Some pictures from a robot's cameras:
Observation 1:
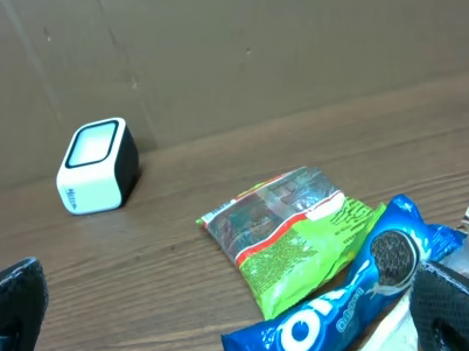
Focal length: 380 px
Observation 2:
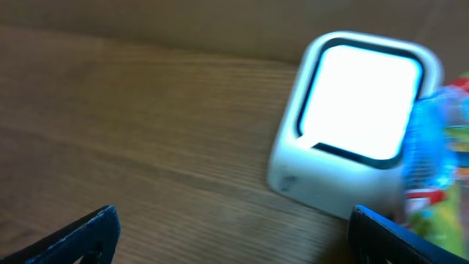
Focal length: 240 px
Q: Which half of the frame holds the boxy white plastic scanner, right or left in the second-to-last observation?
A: Left
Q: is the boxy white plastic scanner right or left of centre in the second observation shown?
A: Right
